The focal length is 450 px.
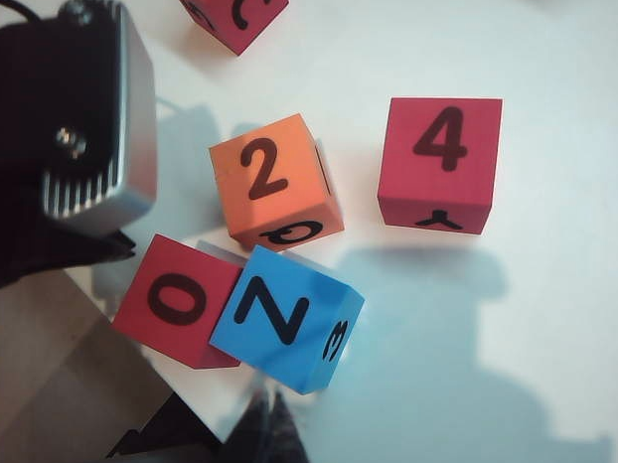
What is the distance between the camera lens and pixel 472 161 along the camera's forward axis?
198 millimetres

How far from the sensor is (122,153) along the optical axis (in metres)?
0.113

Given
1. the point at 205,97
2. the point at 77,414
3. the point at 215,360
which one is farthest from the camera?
the point at 77,414

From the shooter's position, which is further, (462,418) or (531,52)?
(531,52)

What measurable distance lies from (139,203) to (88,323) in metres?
1.137

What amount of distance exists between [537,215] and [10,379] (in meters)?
1.309

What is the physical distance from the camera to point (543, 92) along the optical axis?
0.248 meters

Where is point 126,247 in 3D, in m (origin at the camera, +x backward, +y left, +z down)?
(-0.235, 0.094, 0.008)

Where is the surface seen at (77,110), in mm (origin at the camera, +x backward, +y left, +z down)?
(-111, 57, -30)

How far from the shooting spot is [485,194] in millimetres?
194

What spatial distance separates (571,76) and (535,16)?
4.4 centimetres

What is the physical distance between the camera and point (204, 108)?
30.4 cm

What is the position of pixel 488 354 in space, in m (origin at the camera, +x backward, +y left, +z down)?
(-0.222, -0.088, 0.060)

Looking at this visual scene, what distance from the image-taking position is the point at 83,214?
0.115 metres

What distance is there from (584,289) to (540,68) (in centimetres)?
12.4

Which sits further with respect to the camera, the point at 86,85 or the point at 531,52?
the point at 531,52

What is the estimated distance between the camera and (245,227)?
217 mm

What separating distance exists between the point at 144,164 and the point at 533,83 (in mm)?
221

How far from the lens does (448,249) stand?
24.0 cm

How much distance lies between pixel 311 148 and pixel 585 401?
0.173 meters

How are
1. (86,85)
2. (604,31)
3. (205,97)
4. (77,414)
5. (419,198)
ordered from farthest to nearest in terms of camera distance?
(77,414) → (205,97) → (604,31) → (419,198) → (86,85)

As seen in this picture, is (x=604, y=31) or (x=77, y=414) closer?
(x=604, y=31)

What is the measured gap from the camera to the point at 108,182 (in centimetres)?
11.4
